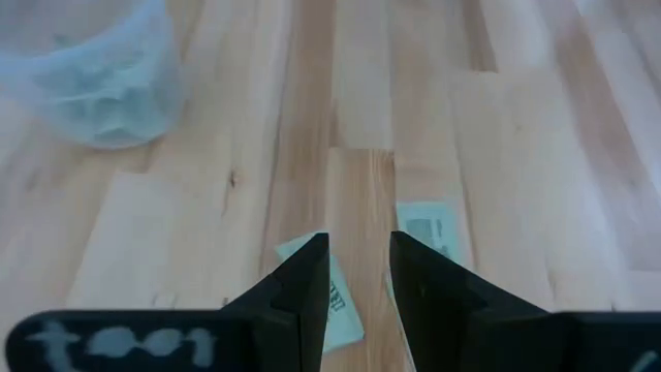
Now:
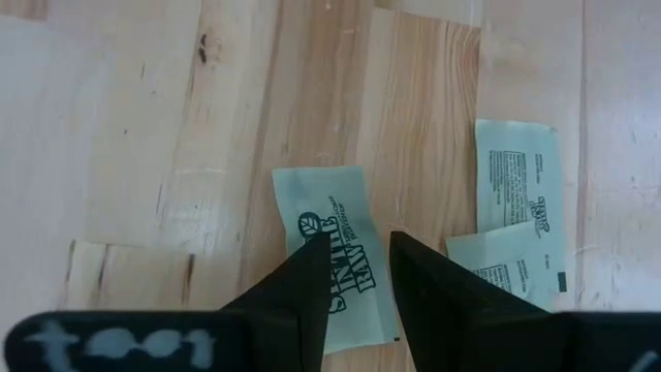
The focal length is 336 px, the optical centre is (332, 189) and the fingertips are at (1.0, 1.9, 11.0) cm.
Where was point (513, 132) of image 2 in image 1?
[420, 207]
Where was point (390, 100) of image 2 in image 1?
[342, 199]
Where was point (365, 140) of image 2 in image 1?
[328, 223]
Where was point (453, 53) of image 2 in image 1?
[378, 167]
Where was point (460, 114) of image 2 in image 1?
[386, 202]
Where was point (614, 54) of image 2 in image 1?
[477, 158]
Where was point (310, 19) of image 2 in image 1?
[293, 157]
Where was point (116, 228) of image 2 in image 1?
[179, 287]
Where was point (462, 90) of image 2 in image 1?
[386, 188]
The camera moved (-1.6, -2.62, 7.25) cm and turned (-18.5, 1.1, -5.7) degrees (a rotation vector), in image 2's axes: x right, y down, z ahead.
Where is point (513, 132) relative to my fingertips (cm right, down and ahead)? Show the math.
Match in image 1: (420, 207)
Lens distortion: small
Corrected for the turn = (420, 207) rotated by (18.5, -1.1, 5.7) degrees = (419, 105)
Shift in x = 419 - 513 = -94 px
Pixels from centre = 419 - 332 = 87 px
Depth = (focal length * move right - pixels from centre * move ahead) / shift = (336 * (-1.6) - 87 * 7.25) / (-94) = (-537.6 - 630.75) / (-94) = -1168.35 / (-94) = 12.4 cm
Right of the camera = (x - centre x) * depth / focal length = (513 - 332) * 12.4 / 336 = 6.7 cm
Down from the camera = (y - centre y) * depth / focal length = (132 - 189) * 12.4 / 336 = -2.1 cm
From the fingertips = (right, down, depth) - fingertips = (6.7, -2.1, 12.4) - (1.0, 1.9, 11.0) = (5.7, -4.0, 1.4) cm
Between the fingers? no
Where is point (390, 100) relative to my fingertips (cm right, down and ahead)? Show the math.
Match in image 1: (342, 199)
Lens distortion: small
Corrected for the turn = (342, 199) rotated by (18.5, -1.1, 5.7) degrees = (340, 88)
Shift in x = 340 - 390 = -50 px
Pixels from centre = 340 - 332 = 8 px
Depth = (focal length * move right - pixels from centre * move ahead) / shift = (336 * (-1.6) - 8 * 7.25) / (-50) = (-537.6 - 58) / (-50) = -595.6 / (-50) = 11.9 cm
Right of the camera = (x - centre x) * depth / focal length = (390 - 332) * 11.9 / 336 = 2.1 cm
Down from the camera = (y - centre y) * depth / focal length = (100 - 189) * 11.9 / 336 = -3.2 cm
From the fingertips = (right, down, depth) - fingertips = (2.1, -3.2, 11.9) - (1.0, 1.9, 11.0) = (1.1, -5.1, 0.9) cm
Between the fingers? no
